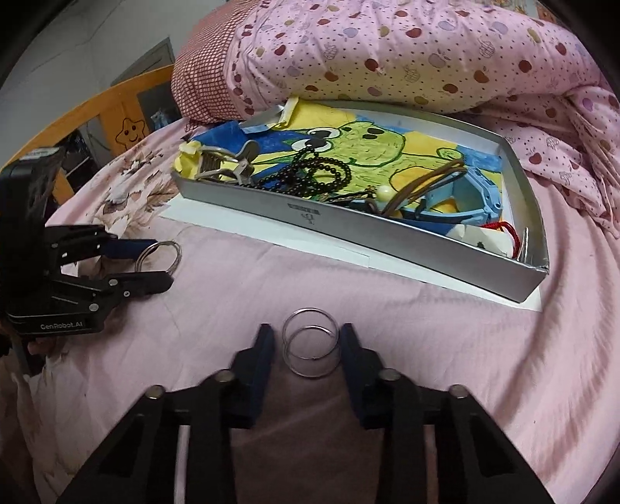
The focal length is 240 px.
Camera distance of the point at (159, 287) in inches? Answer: Roughly 6.0 inches
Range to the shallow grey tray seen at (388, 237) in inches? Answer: Roughly 5.2 inches
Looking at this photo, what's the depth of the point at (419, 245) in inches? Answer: Roughly 4.8 inches
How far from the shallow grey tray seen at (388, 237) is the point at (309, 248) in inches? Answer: Roughly 2.1 inches
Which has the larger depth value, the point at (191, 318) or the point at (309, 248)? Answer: The point at (309, 248)
